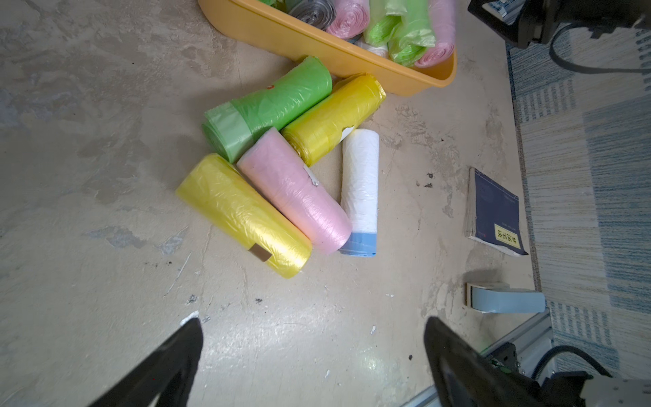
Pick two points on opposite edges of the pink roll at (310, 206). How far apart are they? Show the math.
Actual span ≈ 12.8 cm
Edges: (254, 145), (344, 243)
Span in the image = √((344 − 254)² + (243 − 145)²) = 133 px
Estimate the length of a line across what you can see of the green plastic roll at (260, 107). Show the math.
Actual span ≈ 14.4 cm
Edges: (210, 144), (322, 63)
Span in the image = √((322 − 210)² + (144 − 63)²) = 138 px
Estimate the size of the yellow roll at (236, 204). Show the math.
Actual span ≈ 12.5 cm
Edges: (192, 170), (307, 260)
Span in the image = √((307 − 192)² + (260 − 170)²) = 146 px
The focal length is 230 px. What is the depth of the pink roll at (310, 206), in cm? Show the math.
Distance from the camera = focal length × actual span ÷ span in the image = 230 × 12.8 ÷ 133 = 22.1 cm
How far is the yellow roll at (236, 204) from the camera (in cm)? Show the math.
Distance from the camera = focal length × actual span ÷ span in the image = 230 × 12.5 ÷ 146 = 19.7 cm
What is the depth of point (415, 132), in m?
0.38
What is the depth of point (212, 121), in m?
0.20
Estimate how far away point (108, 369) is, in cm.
17.9
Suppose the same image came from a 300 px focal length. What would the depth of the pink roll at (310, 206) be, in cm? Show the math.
Distance from the camera = focal length × actual span ÷ span in the image = 300 × 12.8 ÷ 133 = 28.9 cm
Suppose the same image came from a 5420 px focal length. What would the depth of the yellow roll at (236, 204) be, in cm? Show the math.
Distance from the camera = focal length × actual span ÷ span in the image = 5420 × 12.5 ÷ 146 = 464.0 cm
